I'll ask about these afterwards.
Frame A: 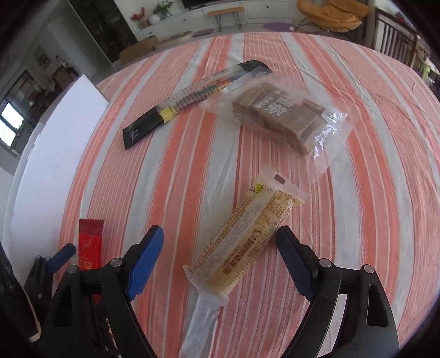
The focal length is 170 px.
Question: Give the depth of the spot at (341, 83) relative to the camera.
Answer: around 15.7 cm

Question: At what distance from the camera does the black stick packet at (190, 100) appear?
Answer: around 18.8 cm

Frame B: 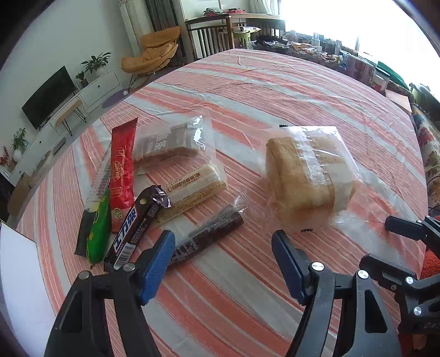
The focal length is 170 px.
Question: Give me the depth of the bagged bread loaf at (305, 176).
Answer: around 11.8 cm

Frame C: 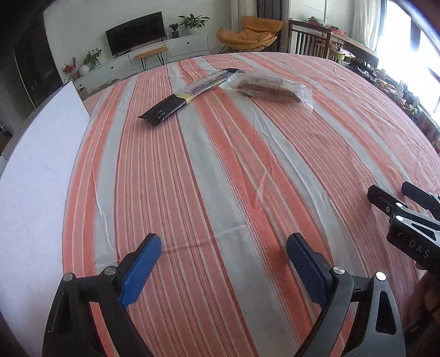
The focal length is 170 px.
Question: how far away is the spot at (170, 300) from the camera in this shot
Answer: around 9.6 cm

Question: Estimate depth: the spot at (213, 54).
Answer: around 200.0 cm

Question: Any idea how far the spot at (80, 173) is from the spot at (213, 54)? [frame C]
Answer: around 275.7 cm

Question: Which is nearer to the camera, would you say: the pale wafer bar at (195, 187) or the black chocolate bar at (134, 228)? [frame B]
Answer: the black chocolate bar

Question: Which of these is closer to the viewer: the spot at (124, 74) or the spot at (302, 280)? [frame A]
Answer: the spot at (302, 280)

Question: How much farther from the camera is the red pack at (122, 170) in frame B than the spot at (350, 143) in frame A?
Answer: 3.5 cm

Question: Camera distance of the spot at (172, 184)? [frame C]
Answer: around 14.7 cm

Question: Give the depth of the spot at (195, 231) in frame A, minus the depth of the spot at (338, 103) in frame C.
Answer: -9.6 cm

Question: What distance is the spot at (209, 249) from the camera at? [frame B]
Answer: around 14.6 cm

